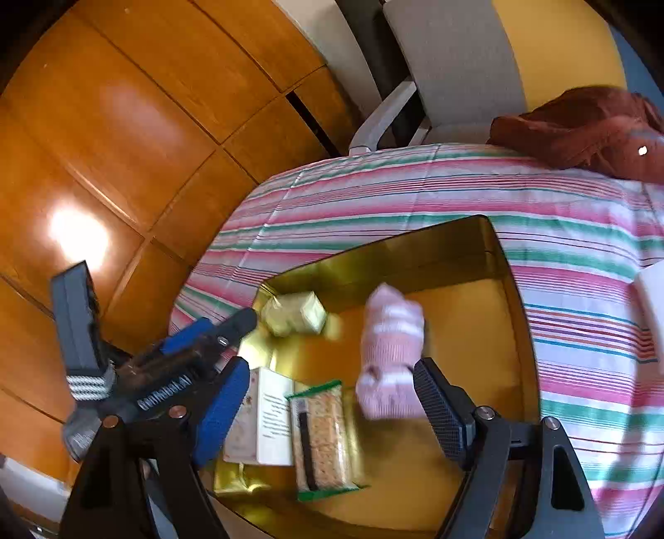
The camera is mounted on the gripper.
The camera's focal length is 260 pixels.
If a curtain were drawn across the photo starting from the right edge, would the gold tray near (450, 266) be hidden before the centre is?
yes
To move the gold tray near (450, 266) away from the middle of the image, do I slide it left or right?
right
